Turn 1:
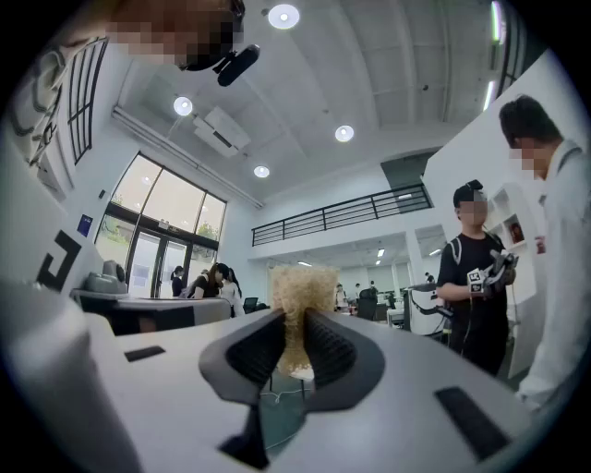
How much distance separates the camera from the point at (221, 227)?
4.48 meters
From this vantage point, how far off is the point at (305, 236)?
4.12 meters
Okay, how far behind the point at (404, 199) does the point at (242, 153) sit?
0.88 meters
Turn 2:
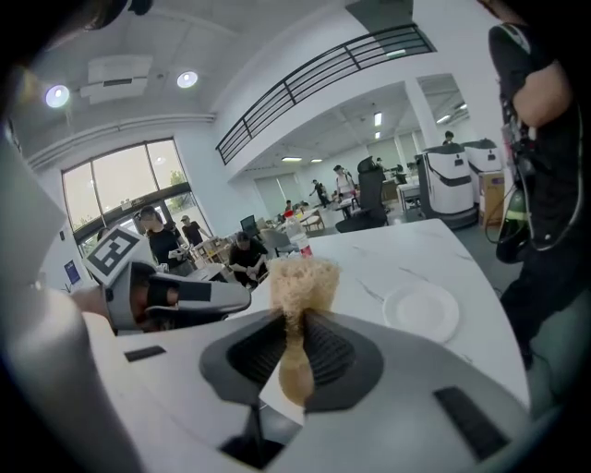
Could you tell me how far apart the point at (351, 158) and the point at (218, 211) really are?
5.54 meters
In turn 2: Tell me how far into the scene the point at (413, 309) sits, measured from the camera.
0.21 meters
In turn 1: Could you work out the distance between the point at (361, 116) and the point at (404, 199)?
2.81 meters
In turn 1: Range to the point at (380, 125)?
3.50 meters
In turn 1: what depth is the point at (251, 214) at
5.48 meters
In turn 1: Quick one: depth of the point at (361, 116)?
3.18 meters
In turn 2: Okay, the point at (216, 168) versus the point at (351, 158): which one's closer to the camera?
the point at (216, 168)
